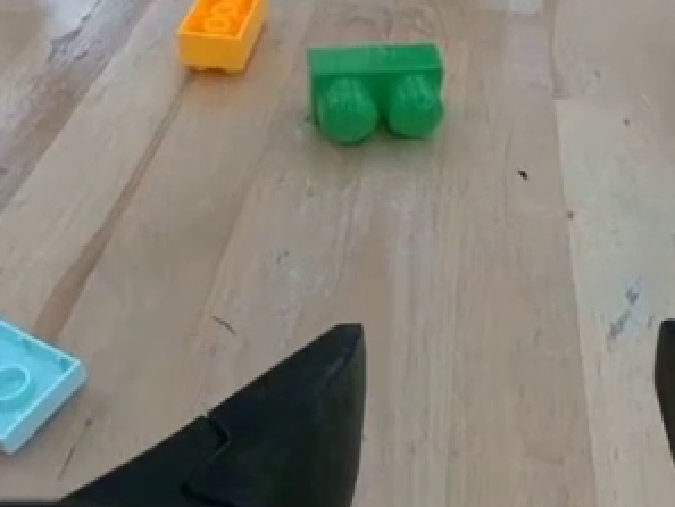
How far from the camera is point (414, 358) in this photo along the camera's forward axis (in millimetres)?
264

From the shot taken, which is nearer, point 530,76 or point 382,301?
point 382,301

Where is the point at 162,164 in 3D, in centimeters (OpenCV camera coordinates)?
(-7.6, -4.0, 33.9)

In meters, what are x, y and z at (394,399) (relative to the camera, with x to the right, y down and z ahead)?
(0.020, 0.049, 0.252)

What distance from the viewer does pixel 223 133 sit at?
1.167 ft

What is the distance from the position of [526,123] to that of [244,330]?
181 mm

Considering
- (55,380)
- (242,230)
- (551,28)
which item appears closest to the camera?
(55,380)

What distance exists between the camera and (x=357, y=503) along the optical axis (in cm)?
22.7

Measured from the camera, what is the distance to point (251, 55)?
0.398 m

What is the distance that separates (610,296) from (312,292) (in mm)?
118

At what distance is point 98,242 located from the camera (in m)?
0.305

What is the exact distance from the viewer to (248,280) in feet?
0.955

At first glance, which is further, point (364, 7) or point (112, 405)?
point (364, 7)

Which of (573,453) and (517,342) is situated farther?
(517,342)

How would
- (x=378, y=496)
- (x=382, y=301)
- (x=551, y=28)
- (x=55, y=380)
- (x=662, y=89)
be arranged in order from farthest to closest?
(x=551, y=28), (x=662, y=89), (x=382, y=301), (x=55, y=380), (x=378, y=496)

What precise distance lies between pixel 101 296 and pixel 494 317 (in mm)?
146

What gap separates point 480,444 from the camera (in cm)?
23.9

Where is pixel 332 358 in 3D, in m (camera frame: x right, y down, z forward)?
(0.000, 0.013, 0.092)

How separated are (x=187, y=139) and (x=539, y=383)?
0.196m

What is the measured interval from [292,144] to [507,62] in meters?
0.140

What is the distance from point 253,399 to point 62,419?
190 mm

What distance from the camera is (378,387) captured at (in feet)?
0.840

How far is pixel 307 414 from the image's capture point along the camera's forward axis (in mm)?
77
